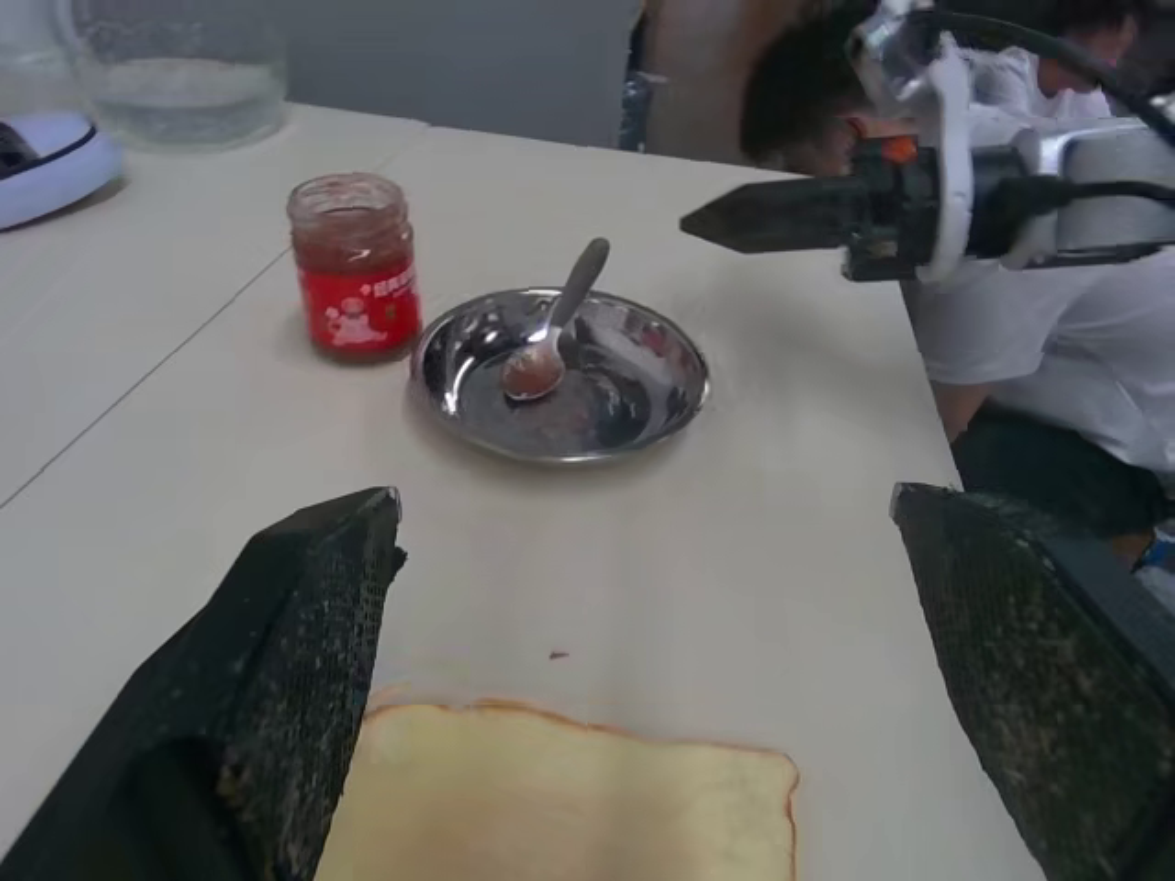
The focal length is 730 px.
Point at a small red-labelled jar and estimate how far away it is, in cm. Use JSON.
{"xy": [349, 219], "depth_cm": 32.8}
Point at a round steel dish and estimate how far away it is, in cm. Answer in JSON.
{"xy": [634, 386], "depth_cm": 36.4}
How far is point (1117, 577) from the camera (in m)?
0.068
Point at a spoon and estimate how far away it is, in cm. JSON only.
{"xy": [533, 371], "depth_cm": 35.9}
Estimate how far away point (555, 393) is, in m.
0.359
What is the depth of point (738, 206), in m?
0.322
